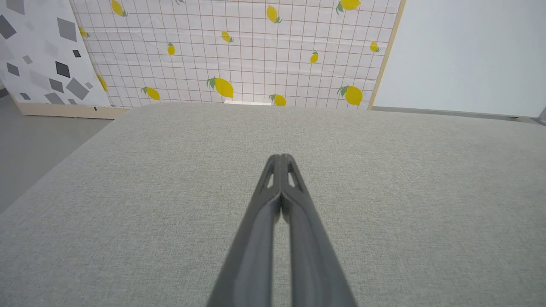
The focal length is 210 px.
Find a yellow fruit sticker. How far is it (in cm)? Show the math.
Pixel: (351, 92)
Edge pixels: (338, 89), (361, 99)
Apparent size = sqrt((361 - 338)^2 + (99 - 89)^2) = 25 px
Physical size: about 10.8 cm
Distance from the camera = focal length * physical size / apparent size = 210 * 10.8 / 25 = 90.7 cm
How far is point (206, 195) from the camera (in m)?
0.232
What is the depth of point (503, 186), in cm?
25.4
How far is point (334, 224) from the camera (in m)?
0.205
